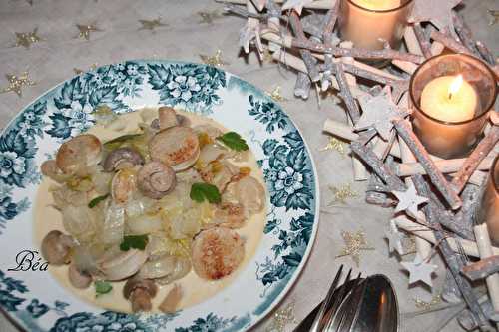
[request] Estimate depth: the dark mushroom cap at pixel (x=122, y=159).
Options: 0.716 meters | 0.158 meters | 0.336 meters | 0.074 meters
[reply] 0.716 meters
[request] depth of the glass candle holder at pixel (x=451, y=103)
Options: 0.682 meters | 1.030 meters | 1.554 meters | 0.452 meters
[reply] 0.682 meters
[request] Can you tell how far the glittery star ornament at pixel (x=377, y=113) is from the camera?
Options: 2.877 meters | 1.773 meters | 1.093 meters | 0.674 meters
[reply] 0.674 meters
